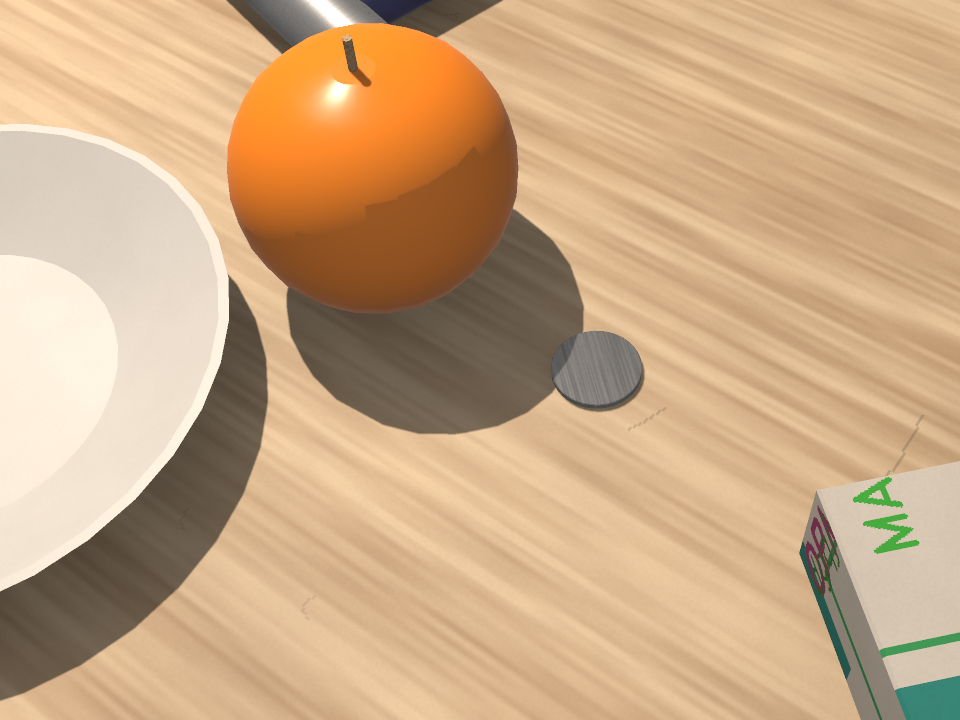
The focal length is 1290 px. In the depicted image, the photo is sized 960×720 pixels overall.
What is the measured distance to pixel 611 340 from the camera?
36.4 cm

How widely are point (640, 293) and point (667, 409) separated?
4.1 cm

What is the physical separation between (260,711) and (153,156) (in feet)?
0.642

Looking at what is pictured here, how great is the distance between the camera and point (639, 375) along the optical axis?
0.356 m

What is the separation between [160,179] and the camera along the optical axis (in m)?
0.384

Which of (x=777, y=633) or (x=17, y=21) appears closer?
(x=777, y=633)

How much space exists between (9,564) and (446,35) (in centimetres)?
23.2

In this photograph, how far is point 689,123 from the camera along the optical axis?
1.356ft

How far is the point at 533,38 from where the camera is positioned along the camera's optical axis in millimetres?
442

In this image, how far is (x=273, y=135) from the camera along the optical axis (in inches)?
12.94

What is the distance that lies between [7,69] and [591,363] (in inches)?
9.48

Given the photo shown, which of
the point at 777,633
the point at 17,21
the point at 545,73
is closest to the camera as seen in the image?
the point at 777,633

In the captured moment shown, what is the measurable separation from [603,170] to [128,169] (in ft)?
0.477

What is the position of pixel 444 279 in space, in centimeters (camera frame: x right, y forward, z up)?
(-0.9, 34.6, 2.2)

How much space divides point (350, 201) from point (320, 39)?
5.1cm

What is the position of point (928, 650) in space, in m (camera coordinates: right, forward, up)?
(0.095, 0.273, -0.061)

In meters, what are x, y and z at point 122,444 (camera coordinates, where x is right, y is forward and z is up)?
(-0.095, 0.345, -0.023)

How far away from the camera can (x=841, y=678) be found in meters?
0.305

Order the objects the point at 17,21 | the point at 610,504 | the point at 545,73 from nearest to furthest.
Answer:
1. the point at 610,504
2. the point at 545,73
3. the point at 17,21

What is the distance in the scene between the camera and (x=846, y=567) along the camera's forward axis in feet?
0.938

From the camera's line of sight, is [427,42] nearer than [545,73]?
Yes

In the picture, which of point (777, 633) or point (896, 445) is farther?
point (896, 445)

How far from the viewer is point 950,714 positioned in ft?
0.868
